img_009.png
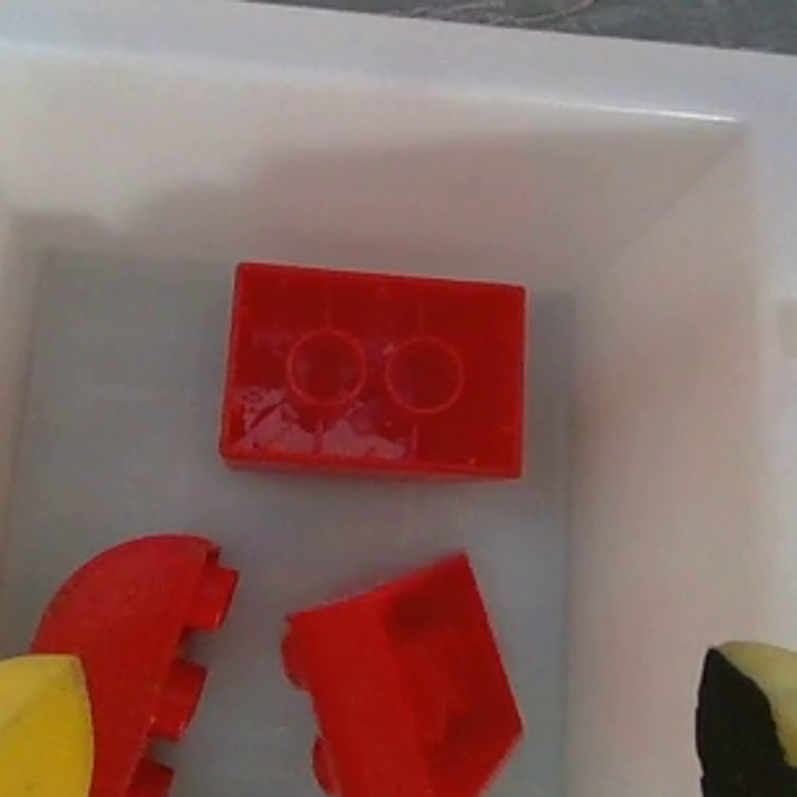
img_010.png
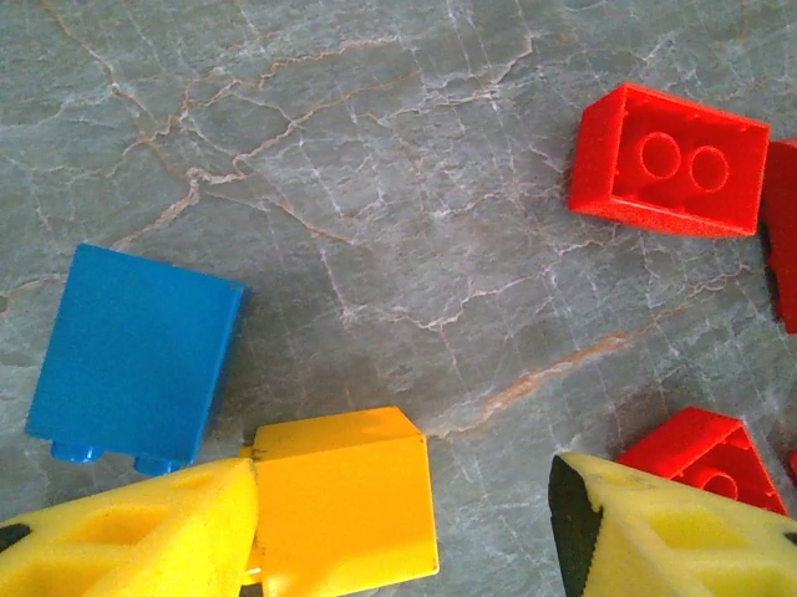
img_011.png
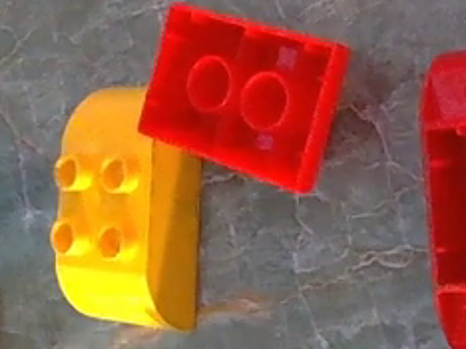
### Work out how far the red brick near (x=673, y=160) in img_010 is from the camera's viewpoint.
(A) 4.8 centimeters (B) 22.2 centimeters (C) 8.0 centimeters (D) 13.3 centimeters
(D)

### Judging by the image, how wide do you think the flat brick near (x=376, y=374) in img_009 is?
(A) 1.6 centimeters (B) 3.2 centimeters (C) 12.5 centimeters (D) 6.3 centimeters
(B)

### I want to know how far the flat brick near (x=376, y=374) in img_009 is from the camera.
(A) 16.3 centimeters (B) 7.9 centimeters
(A)

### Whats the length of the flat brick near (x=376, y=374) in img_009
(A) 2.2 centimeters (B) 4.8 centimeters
(B)

